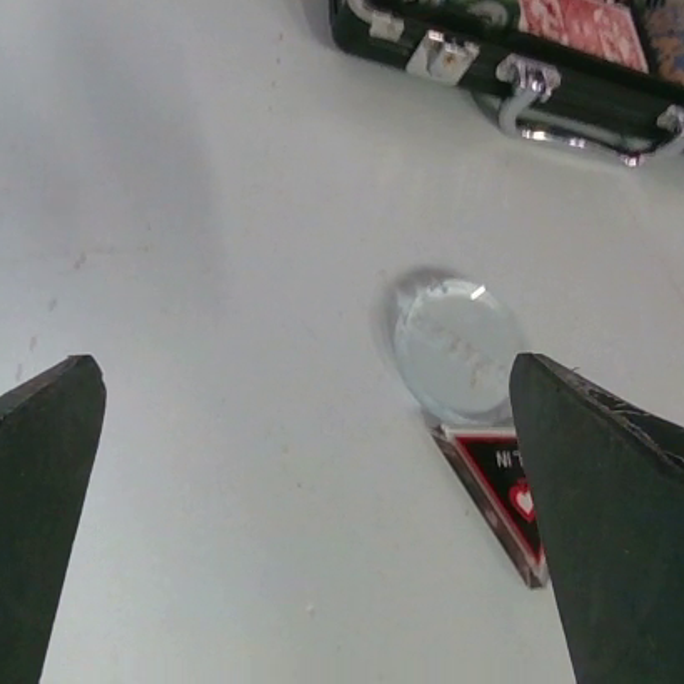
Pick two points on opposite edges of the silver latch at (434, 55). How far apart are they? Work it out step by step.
Real size ≈ 2.8 cm
Edge pixels: (415, 49), (469, 67)
Apparent size = √((469 - 415)² + (67 - 49)²) = 57 px
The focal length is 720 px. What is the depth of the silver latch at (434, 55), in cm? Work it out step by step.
Depth = focal length × real size / apparent size = 720 × 2.8 / 57 = 35.4 cm
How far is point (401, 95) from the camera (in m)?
0.361
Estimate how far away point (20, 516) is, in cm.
10.7
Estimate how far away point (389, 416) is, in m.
0.280
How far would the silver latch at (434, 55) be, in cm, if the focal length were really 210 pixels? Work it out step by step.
Depth = focal length × real size / apparent size = 210 × 2.8 / 57 = 10.3 cm
